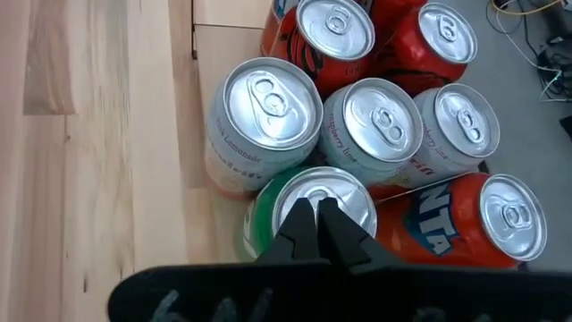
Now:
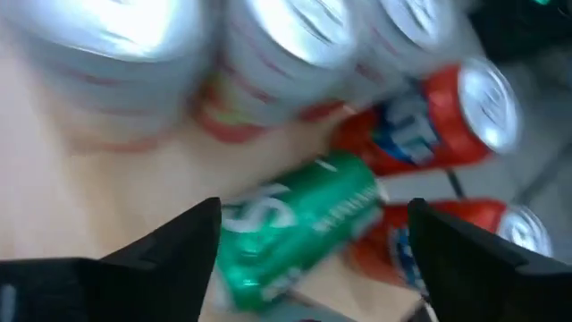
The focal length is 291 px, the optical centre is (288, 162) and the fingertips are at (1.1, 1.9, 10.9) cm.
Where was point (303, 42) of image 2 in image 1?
[375, 144]
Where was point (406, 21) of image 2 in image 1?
[456, 135]
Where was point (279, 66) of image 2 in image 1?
[357, 159]
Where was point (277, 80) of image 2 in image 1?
[356, 167]
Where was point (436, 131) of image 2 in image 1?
[455, 227]
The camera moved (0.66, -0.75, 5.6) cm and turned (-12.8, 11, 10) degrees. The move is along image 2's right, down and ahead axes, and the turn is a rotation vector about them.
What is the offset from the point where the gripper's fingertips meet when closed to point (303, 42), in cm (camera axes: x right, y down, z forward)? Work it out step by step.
Same point in image 1: (375, 144)
Lens distortion: small
Corrected for the turn = (375, 144) rotated by (12.8, -11, -10) degrees = (309, 68)
Parallax in y = 68 - 42 = 26 px
Pixels from centre = 68 - 162 = -94 px
Depth = (focal length · move down - pixels from centre · move ahead) / parallax = (291 · (-0.75) - (-94) · 5.6) / 26 = (-218.25 - (-526.4)) / 26 = 308.15 / 26 = 11.9 cm
Right of the camera = (x - centre x) · depth / focal length = (303 - 288) · 11.9 / 291 = 0.6 cm
Down from the camera = (y - centre y) · depth / focal length = (42 - 162) · 11.9 / 291 = -4.9 cm
Offset = (right, down, depth) - fingertips = (0.6, -4.9, 11.9) - (1.1, 1.9, 10.9) = (-0.5, -6.8, 1.0) cm
If I closed now, would that point be between the fingertips? no
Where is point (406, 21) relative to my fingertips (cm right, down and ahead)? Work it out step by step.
Same point in image 1: (456, 135)
Lens distortion: small
Corrected for the turn = (456, 135) rotated by (12.8, -11, -10) degrees = (383, 49)
Parallax in y = 49 - 21 = 28 px
Pixels from centre = 49 - 162 = -113 px
Depth = (focal length · move down - pixels from centre · move ahead) / parallax = (291 · (-0.75) - (-113) · 5.6) / 28 = (-218.25 - (-632.8)) / 28 = 414.55 / 28 = 14.8 cm
Right of the camera = (x - centre x) · depth / focal length = (406 - 288) · 14.8 / 291 = 6.0 cm
Down from the camera = (y - centre y) · depth / focal length = (21 - 162) · 14.8 / 291 = -7.2 cm
Offset = (right, down, depth) - fingertips = (6.0, -7.2, 14.8) - (1.1, 1.9, 10.9) = (4.9, -9.1, 3.9) cm
If I closed now, would that point be between the fingertips? no
